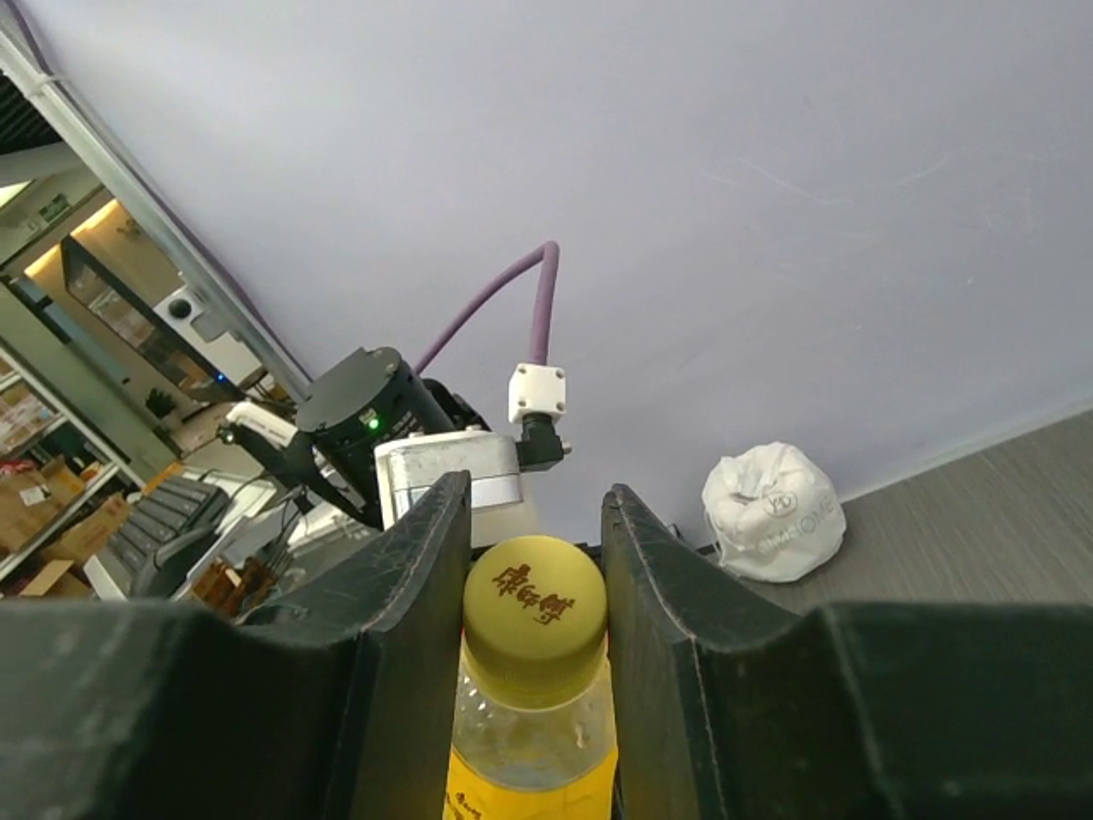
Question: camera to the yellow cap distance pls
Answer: The range from the camera to the yellow cap is 127 mm.

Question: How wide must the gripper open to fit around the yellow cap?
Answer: In reality, the yellow cap is 26 mm wide.

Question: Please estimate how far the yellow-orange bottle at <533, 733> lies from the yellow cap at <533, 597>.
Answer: The estimated distance from the yellow cap at <533, 597> to the yellow-orange bottle at <533, 733> is 45 mm.

